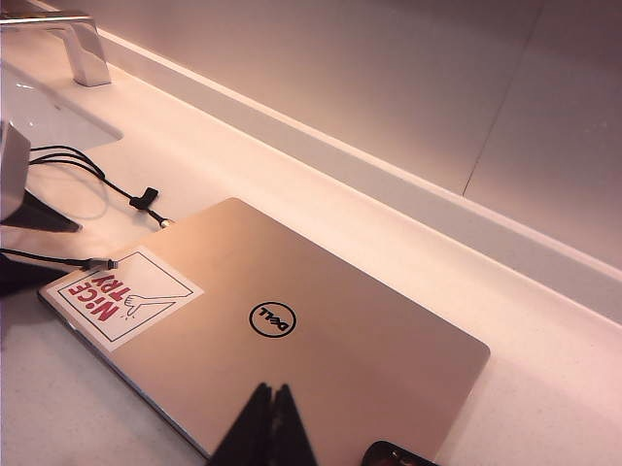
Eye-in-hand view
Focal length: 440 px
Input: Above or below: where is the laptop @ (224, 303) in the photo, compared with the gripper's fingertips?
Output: above
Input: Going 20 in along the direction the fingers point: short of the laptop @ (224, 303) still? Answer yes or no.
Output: no
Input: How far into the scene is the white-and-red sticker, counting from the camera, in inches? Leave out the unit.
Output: 14.5
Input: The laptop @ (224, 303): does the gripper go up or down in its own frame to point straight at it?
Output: down
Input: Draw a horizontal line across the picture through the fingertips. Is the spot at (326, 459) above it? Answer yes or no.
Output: no
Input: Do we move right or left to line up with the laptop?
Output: left
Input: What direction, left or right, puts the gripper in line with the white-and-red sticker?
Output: left
